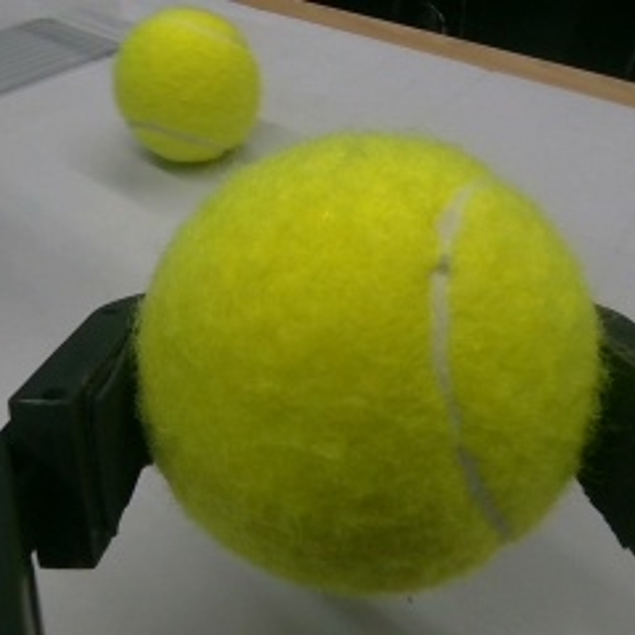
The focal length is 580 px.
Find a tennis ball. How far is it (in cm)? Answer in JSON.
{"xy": [369, 332], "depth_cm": 6.2}
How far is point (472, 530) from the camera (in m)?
0.069
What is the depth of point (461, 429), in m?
0.064
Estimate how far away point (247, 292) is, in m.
0.065
